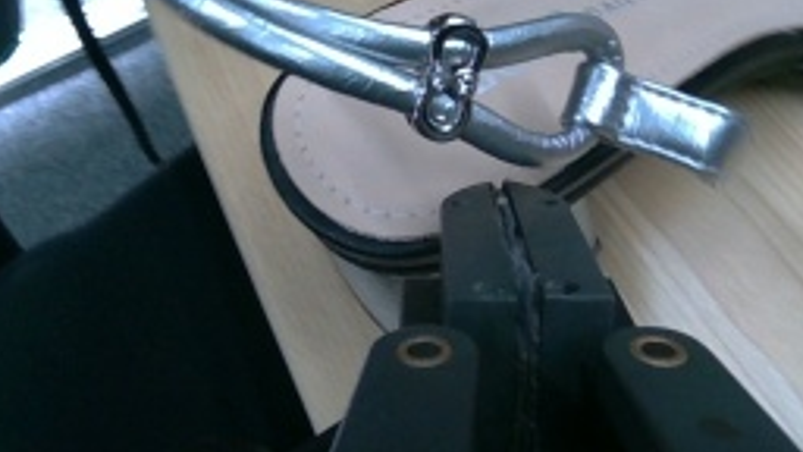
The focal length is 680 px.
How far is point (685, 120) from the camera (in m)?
0.104
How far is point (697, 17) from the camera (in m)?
0.154
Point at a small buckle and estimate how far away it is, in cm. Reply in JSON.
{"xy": [459, 42], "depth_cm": 8.9}
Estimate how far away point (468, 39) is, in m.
0.089
